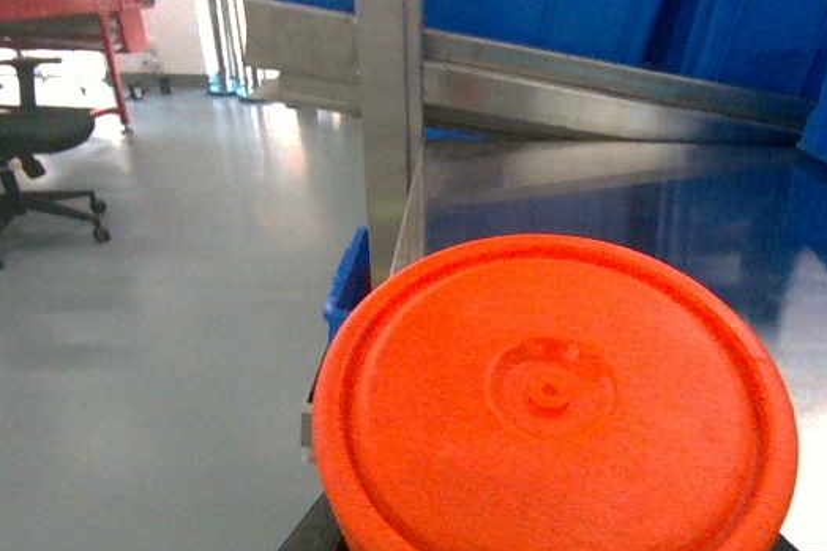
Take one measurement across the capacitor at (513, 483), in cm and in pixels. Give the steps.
Real size ≈ 4.7 cm
Opposite edges: (348, 549), (779, 378)
Size in the image = √((779 - 348)² + (549 - 378)²) = 464 px
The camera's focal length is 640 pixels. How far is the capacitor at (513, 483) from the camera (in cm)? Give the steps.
Distance = focal length · real size / size in the image = 640 · 4.7 / 464 = 6.5 cm
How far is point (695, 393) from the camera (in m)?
0.066
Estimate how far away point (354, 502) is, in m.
0.061
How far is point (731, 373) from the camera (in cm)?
6.6
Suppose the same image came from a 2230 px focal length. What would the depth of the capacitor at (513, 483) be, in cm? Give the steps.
Distance = focal length · real size / size in the image = 2230 · 4.7 / 464 = 22.6 cm
